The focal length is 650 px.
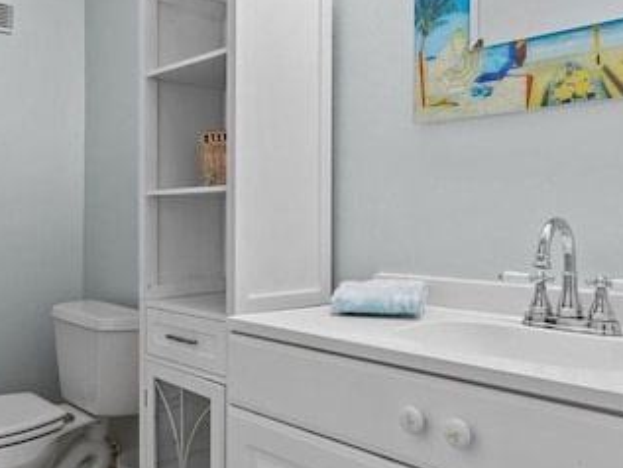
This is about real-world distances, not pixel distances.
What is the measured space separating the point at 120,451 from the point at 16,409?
574mm

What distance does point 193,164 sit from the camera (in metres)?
1.95

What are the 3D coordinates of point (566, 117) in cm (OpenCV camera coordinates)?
(52, -24, 142)

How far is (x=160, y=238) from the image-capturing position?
1.85 meters

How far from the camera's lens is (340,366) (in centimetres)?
118

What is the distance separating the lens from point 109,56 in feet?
8.45

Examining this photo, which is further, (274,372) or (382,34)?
(382,34)

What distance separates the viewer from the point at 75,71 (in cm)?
268

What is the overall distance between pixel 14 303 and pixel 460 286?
5.99 feet

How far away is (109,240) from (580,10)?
1.89 m

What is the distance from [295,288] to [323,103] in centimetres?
50

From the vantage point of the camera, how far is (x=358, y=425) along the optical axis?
1162mm

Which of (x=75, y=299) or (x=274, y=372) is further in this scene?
(x=75, y=299)

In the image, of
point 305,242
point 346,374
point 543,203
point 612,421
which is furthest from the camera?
point 305,242

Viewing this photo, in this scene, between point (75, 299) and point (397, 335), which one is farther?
point (75, 299)

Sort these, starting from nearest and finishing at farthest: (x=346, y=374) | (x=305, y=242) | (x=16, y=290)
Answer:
(x=346, y=374)
(x=305, y=242)
(x=16, y=290)

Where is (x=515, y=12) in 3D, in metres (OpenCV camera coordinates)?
(0.44, -0.48, 1.47)

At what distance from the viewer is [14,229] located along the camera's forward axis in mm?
2515

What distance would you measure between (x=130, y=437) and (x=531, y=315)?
5.68 feet

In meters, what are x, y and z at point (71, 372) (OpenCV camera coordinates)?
(-0.85, 0.49, 2.24)

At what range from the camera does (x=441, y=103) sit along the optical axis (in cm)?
159

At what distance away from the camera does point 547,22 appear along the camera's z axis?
1.43 metres

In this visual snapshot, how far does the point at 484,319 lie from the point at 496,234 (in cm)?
20
